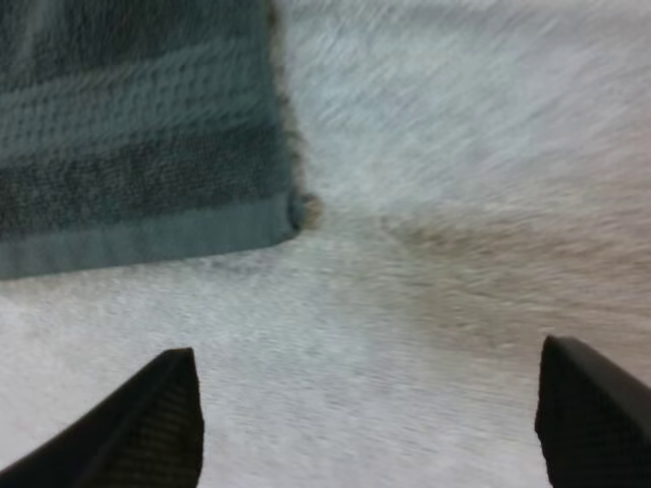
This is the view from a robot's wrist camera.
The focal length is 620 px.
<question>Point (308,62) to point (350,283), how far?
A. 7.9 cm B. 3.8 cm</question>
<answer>A</answer>
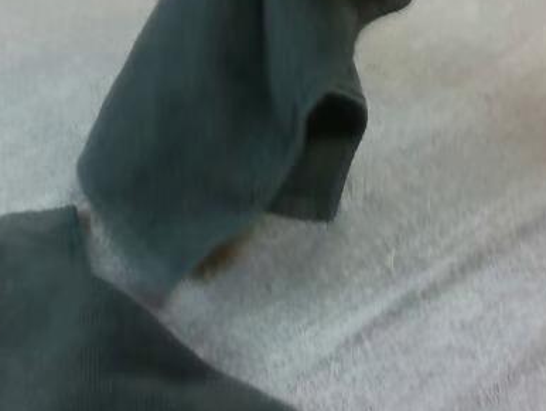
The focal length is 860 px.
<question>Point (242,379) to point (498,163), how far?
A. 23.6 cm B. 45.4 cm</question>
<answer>A</answer>
